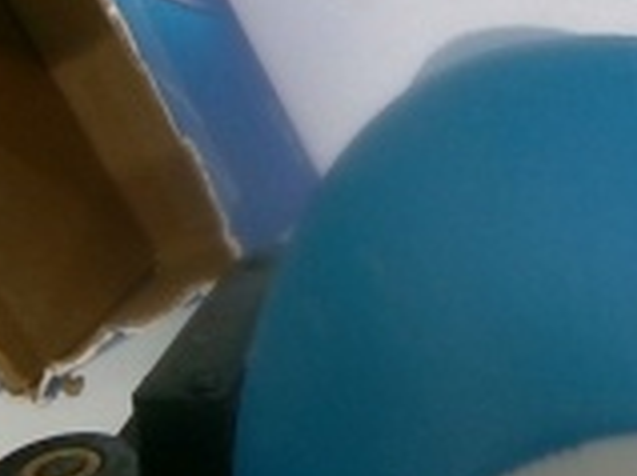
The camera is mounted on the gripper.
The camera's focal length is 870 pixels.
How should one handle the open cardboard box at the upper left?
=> It should be gripped gently by a firm wall so that the cardboard is not crushed or bent.
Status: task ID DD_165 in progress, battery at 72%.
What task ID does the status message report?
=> DD_165
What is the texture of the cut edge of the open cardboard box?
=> Rough and ragged
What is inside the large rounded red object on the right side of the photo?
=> The large rounded object on the right is blue rather than red, and its interior is not visible.
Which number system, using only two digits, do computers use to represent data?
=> The binary system
For this image, determine the depth of the point at (342, 74).
=> It's roughly 44.4 centimeters from the lens.
